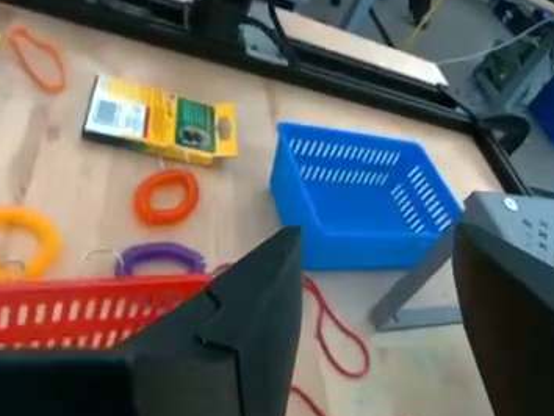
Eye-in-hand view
Aligning with the red basket located at <80, 315>. Lateral correction? Vertical correction, in metres? Format: JSON Use signs: + is right and down. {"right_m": -0.130, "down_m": 0.101}
Quick one: lateral offset from the jaws to the green label located at <194, 114>, in metres? Format: JSON Count right as positive. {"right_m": -0.126}
What's the along-axis gap between the gripper tips and the green label located at <194, 114>, in metres? Format: JSON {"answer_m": 0.326}
Please estimate how far the blue basket located at <359, 188> lies ahead of the gripper tips along its pointing axis. (Unit: metres) Format: JSON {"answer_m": 0.342}
